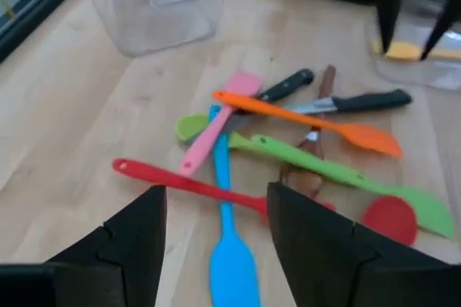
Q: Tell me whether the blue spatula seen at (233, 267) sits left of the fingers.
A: no
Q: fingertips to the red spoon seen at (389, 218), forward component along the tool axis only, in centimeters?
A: 14.4 cm
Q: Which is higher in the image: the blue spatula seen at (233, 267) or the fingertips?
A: the fingertips
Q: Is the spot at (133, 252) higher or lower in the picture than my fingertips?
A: lower
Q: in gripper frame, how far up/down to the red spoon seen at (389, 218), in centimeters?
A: 10.7 cm down
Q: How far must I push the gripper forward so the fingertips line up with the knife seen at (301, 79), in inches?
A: 11.7 in
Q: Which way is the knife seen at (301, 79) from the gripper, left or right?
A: right
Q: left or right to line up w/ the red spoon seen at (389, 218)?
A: right
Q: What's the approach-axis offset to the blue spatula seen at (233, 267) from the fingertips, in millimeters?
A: 117 mm
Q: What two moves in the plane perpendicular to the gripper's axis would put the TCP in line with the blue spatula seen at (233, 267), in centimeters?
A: 3.0 cm to the right, then 13.6 cm down
